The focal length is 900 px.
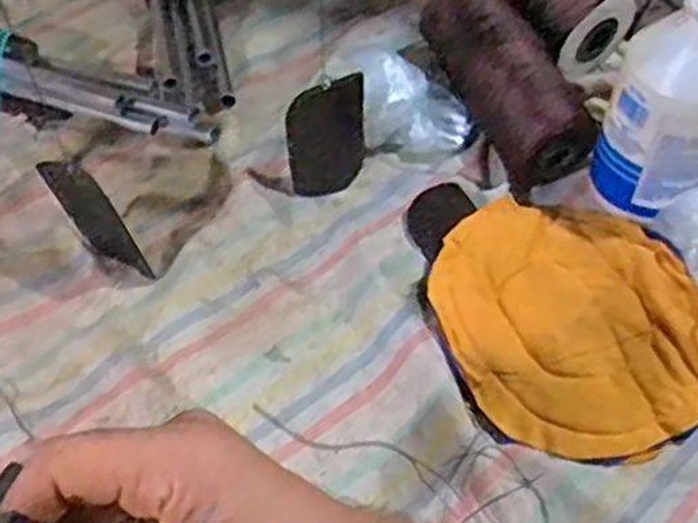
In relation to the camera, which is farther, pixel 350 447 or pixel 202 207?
pixel 202 207

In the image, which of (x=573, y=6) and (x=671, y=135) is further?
(x=573, y=6)

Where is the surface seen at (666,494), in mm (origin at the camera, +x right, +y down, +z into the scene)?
(165, 121, 474)

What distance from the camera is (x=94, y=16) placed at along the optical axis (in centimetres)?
72.6

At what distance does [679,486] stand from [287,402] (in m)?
0.213

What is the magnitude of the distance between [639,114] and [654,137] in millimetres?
16

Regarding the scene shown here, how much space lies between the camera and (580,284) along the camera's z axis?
549 millimetres

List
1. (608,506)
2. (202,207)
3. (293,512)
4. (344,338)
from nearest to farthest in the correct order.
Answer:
(293,512) < (608,506) < (344,338) < (202,207)

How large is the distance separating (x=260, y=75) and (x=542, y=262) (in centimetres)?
25.3

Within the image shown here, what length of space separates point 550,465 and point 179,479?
258 mm

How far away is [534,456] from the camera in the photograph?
1.578 ft

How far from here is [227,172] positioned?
1.949 ft

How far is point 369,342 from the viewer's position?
52.7 cm

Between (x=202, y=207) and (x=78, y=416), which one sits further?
(x=202, y=207)

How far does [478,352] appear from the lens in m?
0.502

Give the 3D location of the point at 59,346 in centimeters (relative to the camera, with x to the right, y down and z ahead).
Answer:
(-16.8, 4.9, 52.1)

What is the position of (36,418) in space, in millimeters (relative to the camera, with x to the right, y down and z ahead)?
(-172, 87, 493)

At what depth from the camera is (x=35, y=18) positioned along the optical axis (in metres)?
0.743

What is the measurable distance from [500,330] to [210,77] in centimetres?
28.1

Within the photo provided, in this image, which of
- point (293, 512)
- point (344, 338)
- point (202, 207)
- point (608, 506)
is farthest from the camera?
point (202, 207)

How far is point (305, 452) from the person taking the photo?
1.614 feet

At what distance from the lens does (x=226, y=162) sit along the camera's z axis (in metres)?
0.600

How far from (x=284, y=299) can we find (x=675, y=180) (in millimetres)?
241
